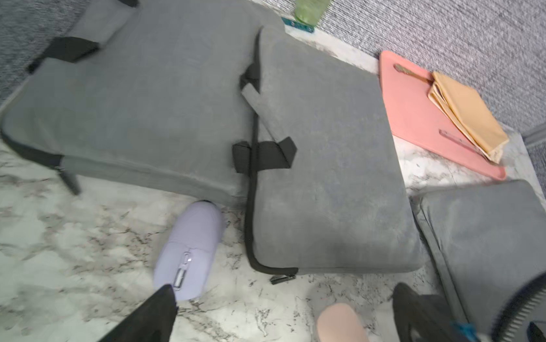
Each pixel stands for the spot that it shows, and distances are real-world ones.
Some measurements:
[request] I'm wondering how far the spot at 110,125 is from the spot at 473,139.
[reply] Measured in 3D, the distance from the spot at 473,139 to the spot at 110,125 is 75.5 centimeters.
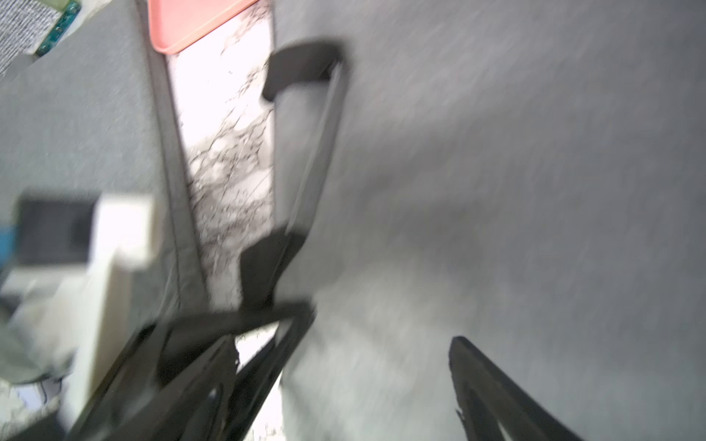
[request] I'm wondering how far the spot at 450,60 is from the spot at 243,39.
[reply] Measured in 3D, the distance from the spot at 243,39 to the spot at 450,60 is 21.5 centimeters.
